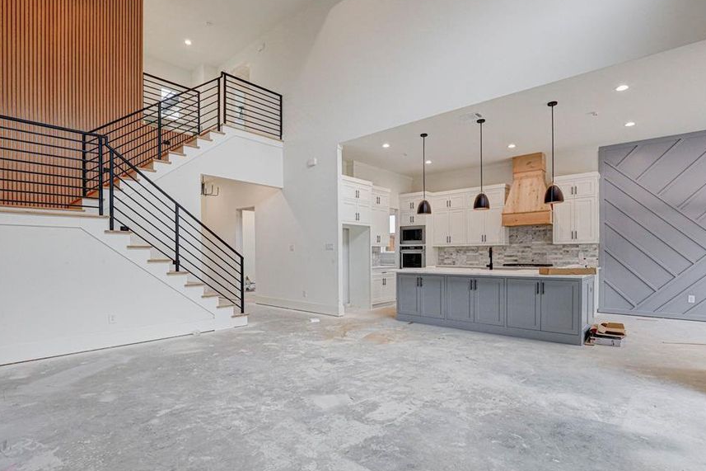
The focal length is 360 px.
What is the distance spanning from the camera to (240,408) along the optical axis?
284 cm

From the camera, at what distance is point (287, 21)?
8.03m

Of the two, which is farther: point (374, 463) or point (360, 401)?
point (360, 401)

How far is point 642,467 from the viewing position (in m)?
2.08

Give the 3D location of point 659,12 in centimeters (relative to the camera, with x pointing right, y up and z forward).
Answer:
(321, 233, 379)

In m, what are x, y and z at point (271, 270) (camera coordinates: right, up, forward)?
(-1.85, -0.78, 8.13)

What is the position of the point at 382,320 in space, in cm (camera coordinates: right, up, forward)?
(53, -152, 643)

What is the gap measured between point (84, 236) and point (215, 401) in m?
3.06

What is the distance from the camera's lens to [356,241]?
8.17 m

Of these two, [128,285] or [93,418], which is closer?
[93,418]

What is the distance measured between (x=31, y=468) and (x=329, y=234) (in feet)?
17.4

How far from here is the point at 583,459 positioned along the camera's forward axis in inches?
85.1

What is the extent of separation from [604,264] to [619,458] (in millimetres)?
6242

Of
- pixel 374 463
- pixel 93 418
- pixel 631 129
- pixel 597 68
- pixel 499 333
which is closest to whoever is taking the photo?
pixel 374 463

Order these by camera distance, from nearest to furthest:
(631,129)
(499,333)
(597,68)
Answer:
(597,68), (499,333), (631,129)

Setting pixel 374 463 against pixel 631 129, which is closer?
pixel 374 463

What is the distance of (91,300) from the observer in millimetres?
4505

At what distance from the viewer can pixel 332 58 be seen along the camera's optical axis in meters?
7.05

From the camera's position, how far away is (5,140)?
5.41m

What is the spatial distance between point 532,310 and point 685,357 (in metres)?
1.65

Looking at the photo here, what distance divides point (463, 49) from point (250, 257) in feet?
30.1

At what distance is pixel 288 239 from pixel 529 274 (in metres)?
4.72

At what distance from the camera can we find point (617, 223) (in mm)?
7147
